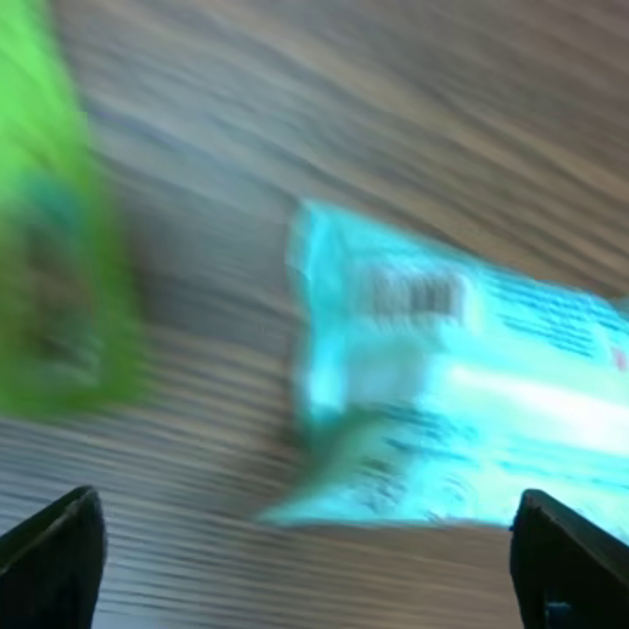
Input: Where does the crinkly green snack bag near (x=479, y=395) sit laterally compared with the fingertips?
Output: right: 4.4 cm
